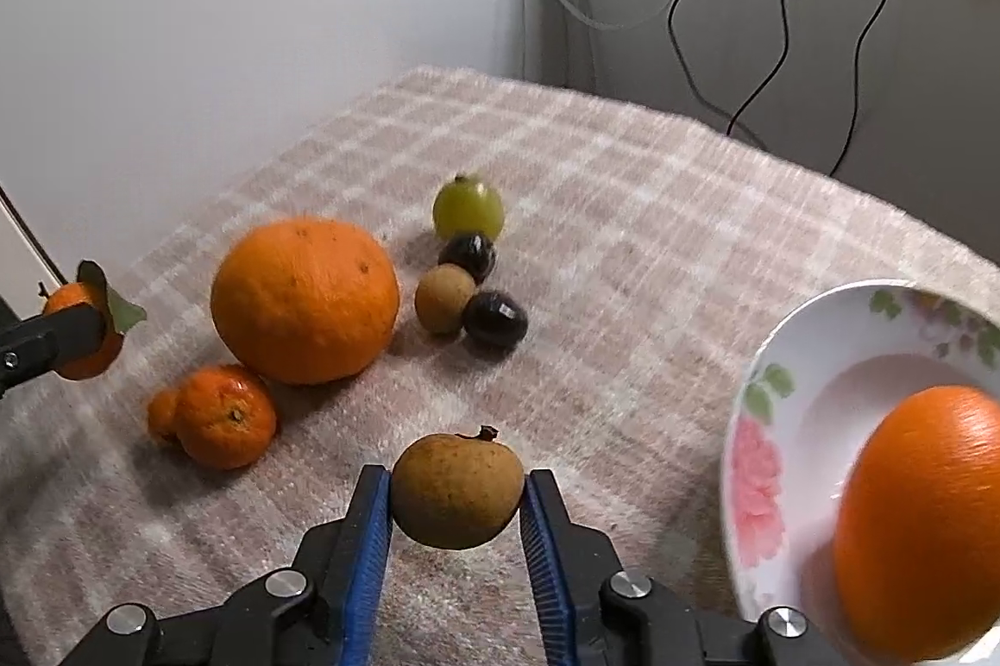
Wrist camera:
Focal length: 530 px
**Question:** Tell me the width of the orange @ (x=305, y=292) in the real world. (in inches) Roughly is fine.
**Answer:** about 3 inches

**Question:** Estimate, in the real 3D scene, the distance from the floral plate @ (x=861, y=347) to the green grape @ (x=468, y=207). (in inches) Roughly is fine.
**Answer:** about 7 inches

**Question:** How far is the green grape from where the picture was taken? (in inches) Roughly is fine.
**Answer:** about 9 inches

**Question:** Report the depth value at the orange @ (x=305, y=292). (in inches) Roughly is fine.
**Answer:** about 7 inches

